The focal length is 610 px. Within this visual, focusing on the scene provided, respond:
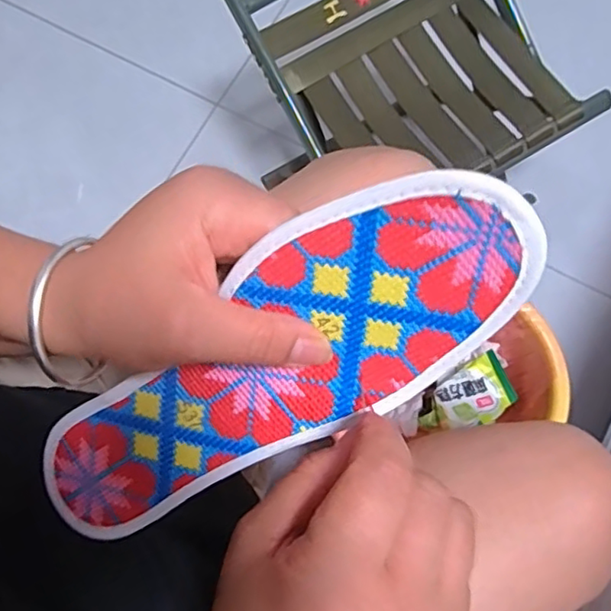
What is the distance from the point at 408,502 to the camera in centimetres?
19.1

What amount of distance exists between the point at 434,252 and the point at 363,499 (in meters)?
0.08

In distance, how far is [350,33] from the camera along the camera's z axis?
2.579 feet

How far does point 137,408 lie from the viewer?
0.27m

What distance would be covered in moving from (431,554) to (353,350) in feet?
0.27

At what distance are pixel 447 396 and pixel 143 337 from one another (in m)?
0.54

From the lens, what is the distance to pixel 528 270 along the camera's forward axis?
20.0 centimetres

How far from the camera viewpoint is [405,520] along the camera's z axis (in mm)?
188

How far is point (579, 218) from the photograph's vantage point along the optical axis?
1.02 metres

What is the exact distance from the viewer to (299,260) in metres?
0.22

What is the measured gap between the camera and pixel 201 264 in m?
0.22

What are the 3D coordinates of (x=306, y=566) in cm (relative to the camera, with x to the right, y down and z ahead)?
(0.0, 7.9, 17.6)

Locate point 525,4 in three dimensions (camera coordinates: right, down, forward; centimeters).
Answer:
(41.9, -57.1, 123.3)

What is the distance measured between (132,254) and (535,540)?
0.34m

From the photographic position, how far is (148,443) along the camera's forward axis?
274 mm

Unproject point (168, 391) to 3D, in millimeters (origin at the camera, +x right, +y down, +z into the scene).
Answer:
(-62, 40, 265)
